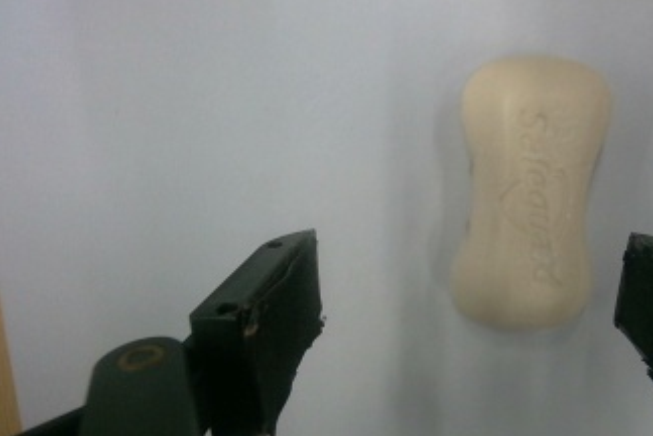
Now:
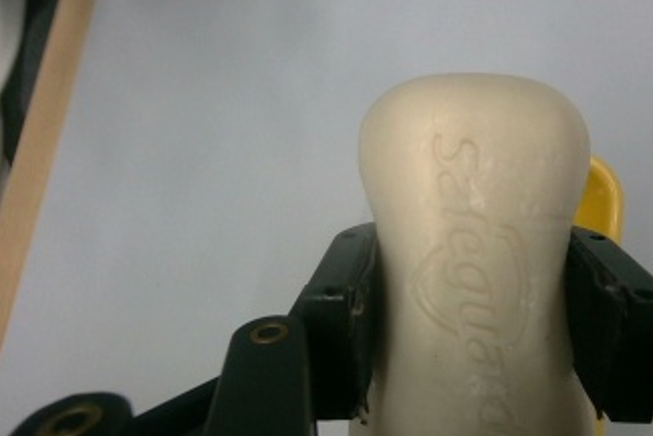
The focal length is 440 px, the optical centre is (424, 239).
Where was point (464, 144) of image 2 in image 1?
moved
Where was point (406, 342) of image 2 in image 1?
moved
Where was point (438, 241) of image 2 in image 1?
moved
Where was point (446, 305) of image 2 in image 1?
moved
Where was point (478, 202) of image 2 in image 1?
moved
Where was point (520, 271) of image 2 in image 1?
moved
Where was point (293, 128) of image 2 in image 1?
out of view
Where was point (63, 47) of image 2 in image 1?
out of view
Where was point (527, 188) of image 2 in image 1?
moved
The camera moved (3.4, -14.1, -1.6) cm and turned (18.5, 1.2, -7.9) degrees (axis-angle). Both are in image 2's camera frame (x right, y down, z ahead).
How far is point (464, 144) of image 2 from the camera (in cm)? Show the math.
Match in image 1: it moved, so can't triangulate
Depth ≈ 7.1 cm
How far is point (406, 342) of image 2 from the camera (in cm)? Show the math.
Match in image 1: it moved, so can't triangulate
Depth ≈ 7.1 cm
